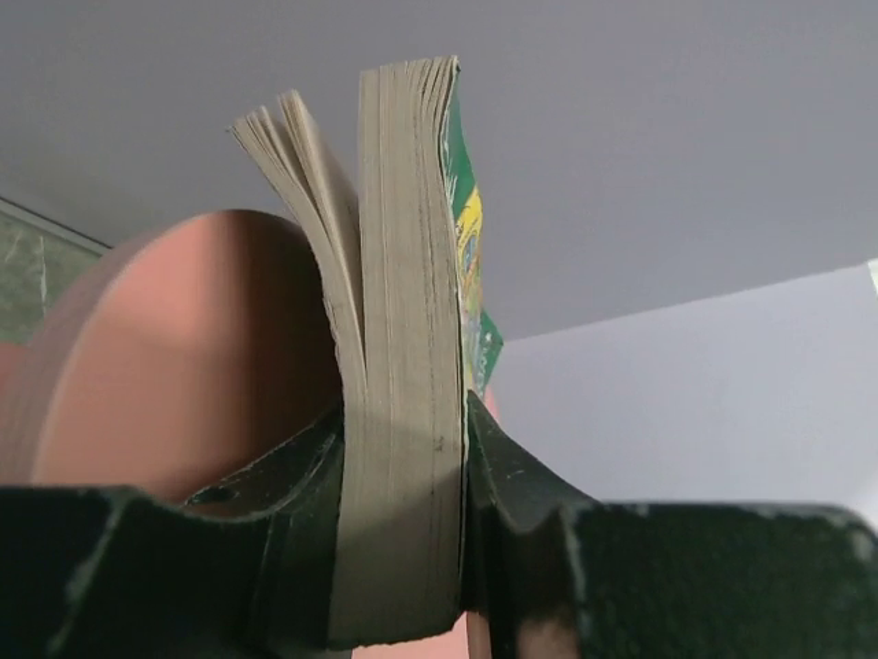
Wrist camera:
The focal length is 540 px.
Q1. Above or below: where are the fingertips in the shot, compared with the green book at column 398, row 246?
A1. Below.

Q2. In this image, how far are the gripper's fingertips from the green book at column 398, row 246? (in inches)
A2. Roughly 2.0in.

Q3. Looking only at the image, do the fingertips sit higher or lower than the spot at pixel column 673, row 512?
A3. Higher.

